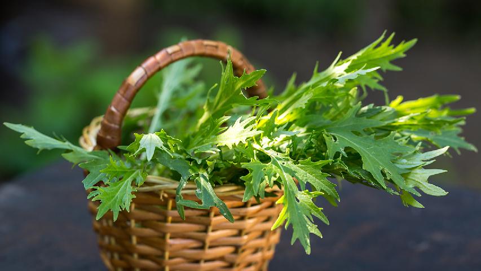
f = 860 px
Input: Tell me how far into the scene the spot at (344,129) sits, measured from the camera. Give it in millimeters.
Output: Roughly 674 mm.
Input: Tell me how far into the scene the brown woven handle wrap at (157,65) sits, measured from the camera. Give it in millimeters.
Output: Roughly 708 mm.
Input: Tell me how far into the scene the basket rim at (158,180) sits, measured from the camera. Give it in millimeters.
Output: Roughly 660 mm.
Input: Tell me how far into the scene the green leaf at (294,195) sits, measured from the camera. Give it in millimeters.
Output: Roughly 624 mm.
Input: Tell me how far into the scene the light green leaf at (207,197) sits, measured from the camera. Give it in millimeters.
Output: Roughly 631 mm.
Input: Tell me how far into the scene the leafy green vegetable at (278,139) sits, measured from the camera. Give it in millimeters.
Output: Roughly 675 mm.
